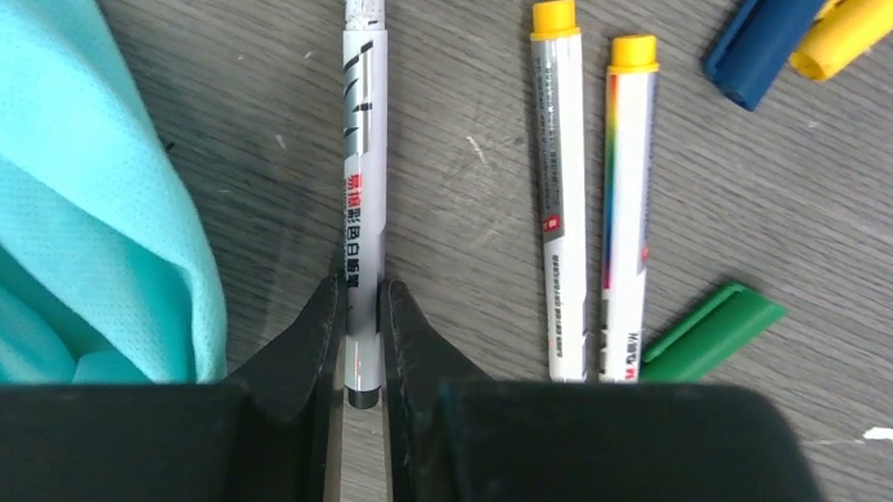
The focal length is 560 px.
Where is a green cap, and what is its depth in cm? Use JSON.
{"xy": [737, 314], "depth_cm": 14.7}
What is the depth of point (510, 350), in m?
0.159
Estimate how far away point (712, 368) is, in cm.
16.3
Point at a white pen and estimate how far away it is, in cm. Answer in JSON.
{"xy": [366, 32], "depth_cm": 12.0}
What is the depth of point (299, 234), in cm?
14.6
